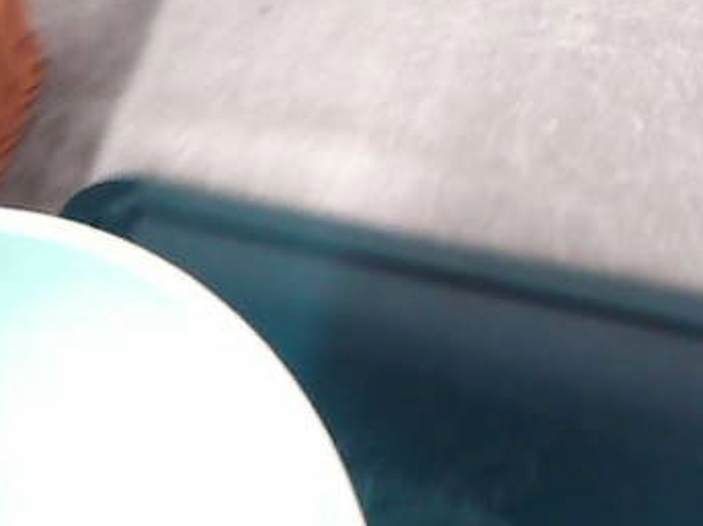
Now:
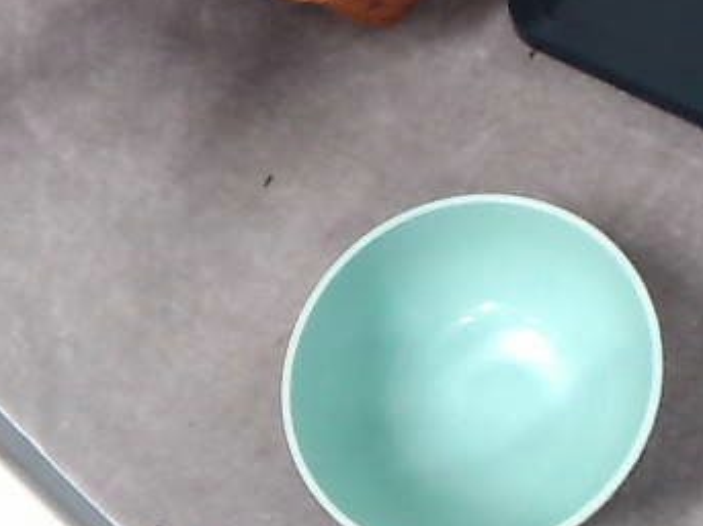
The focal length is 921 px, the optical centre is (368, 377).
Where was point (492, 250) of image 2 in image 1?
out of view
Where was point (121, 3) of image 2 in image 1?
out of view
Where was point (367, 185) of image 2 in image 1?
out of view
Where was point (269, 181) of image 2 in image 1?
out of view
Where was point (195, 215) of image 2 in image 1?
out of view
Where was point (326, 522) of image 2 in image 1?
out of view
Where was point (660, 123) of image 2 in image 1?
out of view
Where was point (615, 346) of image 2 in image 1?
out of view
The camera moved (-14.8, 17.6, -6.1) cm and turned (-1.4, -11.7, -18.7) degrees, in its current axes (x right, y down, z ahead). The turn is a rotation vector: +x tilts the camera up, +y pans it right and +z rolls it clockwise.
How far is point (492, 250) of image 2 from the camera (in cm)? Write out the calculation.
Match in image 1: out of view, so can't triangulate
Depth ≈ 32.2 cm
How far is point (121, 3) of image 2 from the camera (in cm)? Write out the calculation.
Match in image 1: out of view, so can't triangulate
Depth ≈ 46.9 cm
